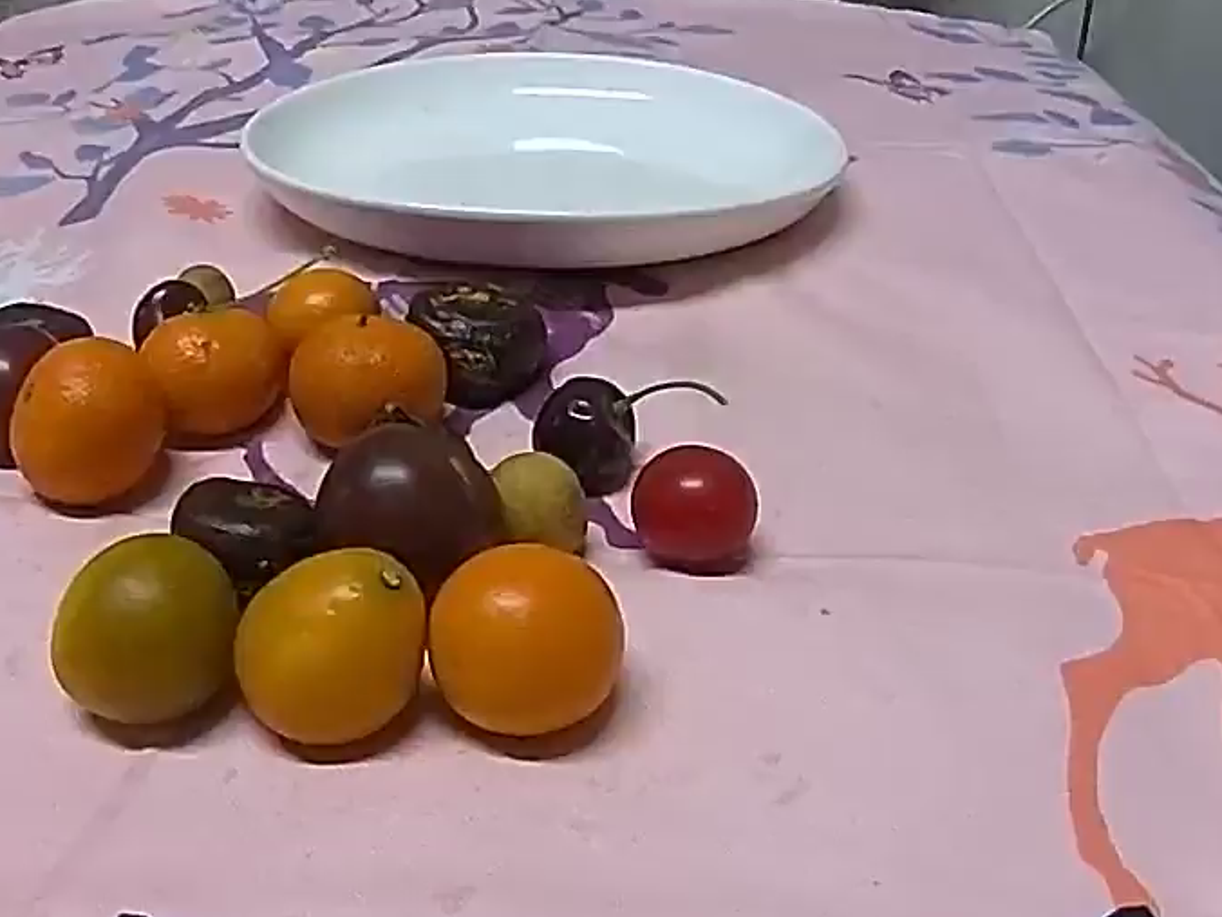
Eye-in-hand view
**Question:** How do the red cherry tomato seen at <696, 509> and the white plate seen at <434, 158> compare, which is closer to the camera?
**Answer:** the red cherry tomato

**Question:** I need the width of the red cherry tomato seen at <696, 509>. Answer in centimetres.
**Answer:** 2.9 centimetres

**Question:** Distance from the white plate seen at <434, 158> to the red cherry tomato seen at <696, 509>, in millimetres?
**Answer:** 313 millimetres

